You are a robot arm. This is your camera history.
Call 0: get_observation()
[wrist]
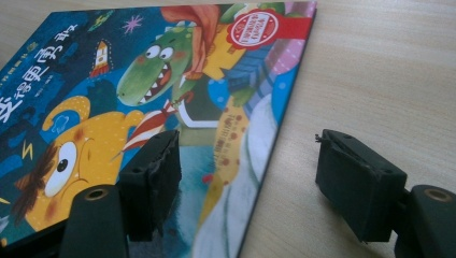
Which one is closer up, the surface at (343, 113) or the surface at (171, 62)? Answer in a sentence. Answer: Depth-wise, of the surface at (343, 113) and the surface at (171, 62), the nearer is the surface at (343, 113).
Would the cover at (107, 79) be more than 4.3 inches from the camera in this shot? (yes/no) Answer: Yes.
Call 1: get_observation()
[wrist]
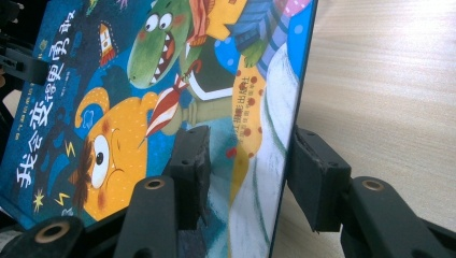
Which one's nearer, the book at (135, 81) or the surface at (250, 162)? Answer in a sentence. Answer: Of the book at (135, 81) and the surface at (250, 162), the one in front from the camera's view is the surface at (250, 162).
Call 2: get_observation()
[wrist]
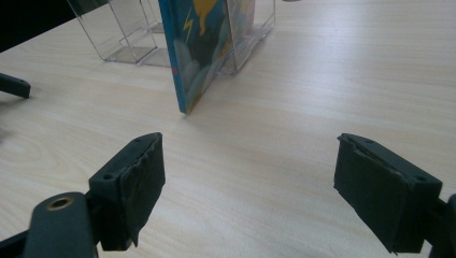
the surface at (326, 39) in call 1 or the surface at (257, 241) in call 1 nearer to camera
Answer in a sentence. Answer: Of the surface at (326, 39) in call 1 and the surface at (257, 241) in call 1, the one in front from the camera's view is the surface at (257, 241) in call 1.
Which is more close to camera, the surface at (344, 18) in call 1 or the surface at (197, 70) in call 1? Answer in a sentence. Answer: Of the surface at (344, 18) in call 1 and the surface at (197, 70) in call 1, the one in front from the camera's view is the surface at (197, 70) in call 1.
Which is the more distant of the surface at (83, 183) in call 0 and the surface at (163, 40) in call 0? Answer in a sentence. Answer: Out of the surface at (83, 183) in call 0 and the surface at (163, 40) in call 0, the one further from the camera is the surface at (163, 40) in call 0.
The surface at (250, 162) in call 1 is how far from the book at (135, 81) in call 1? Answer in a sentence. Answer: The vector from the book at (135, 81) in call 1 to the surface at (250, 162) in call 1 has a length of 4.0 inches.
